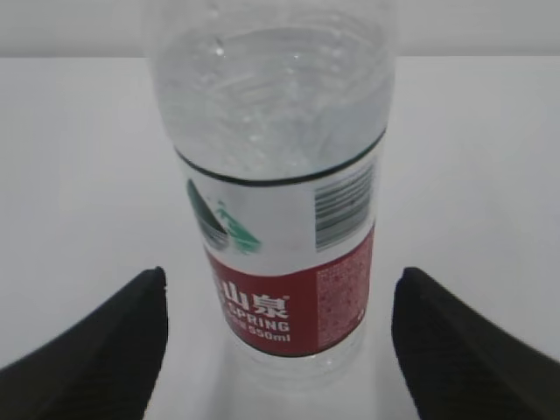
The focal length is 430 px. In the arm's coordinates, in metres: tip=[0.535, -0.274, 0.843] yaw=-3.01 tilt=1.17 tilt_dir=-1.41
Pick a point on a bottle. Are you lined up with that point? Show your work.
Bottle: at (284, 172)
Going straight down, the gripper lands at: (284, 344)
Offset right in the image ~ 0.005 m
Offset up in the image ~ 0.012 m
Image right, in the arm's axes = (cos(yaw), sin(yaw)) = (cos(-3.01), sin(-3.01)) = (-0.991, -0.131)
Image up, in the arm's axes = (-sin(yaw), cos(yaw)) = (0.131, -0.991)
Move = offset right * image right + offset up * image up = 0.005 * (-0.991, -0.131) + 0.012 * (0.131, -0.991) = (-0.003, -0.013) m
Target = tip + move = (0.535, -0.274) + (-0.003, -0.013) = (0.532, -0.287) m
Length of the move = sqrt((-0.003)**2 + (-0.013)**2) = 0.013 m
Lined up (within 0.02 m)? 0.013 < 0.02, so yes
